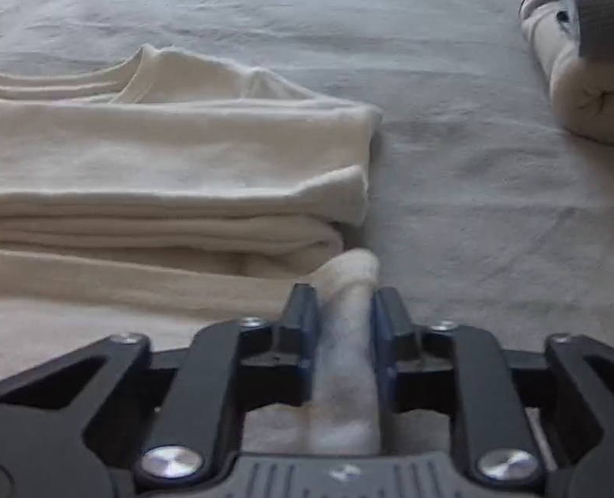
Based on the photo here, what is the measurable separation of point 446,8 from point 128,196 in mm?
335

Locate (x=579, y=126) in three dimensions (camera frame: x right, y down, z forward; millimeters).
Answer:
(142, -61, 271)

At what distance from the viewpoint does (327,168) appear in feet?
0.774

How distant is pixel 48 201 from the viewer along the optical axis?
0.202 meters

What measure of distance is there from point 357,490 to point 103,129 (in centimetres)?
24.0

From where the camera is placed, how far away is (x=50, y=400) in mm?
78

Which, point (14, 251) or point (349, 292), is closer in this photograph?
point (349, 292)

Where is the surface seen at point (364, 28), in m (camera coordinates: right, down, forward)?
(0.041, -0.158, 0.391)

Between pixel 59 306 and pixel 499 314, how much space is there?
0.489 ft

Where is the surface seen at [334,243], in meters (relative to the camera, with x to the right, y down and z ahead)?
(0.010, -0.002, 0.204)

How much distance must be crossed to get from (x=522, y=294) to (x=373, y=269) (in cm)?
6.6

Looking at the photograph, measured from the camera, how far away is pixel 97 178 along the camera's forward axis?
23.4 centimetres

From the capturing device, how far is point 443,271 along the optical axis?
203mm

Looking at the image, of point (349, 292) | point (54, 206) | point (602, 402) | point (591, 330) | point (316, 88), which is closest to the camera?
point (602, 402)

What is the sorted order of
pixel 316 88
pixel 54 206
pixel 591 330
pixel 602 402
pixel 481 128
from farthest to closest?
pixel 316 88, pixel 481 128, pixel 54 206, pixel 591 330, pixel 602 402

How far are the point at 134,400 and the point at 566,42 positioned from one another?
0.291 m

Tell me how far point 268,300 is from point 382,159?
10.7 centimetres

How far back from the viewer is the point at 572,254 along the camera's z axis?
207mm

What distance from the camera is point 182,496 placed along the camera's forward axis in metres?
0.057

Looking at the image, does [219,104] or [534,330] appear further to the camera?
[219,104]

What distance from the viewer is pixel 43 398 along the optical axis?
78mm

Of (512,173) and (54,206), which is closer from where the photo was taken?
(54,206)

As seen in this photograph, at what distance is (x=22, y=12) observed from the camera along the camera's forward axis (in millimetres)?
454
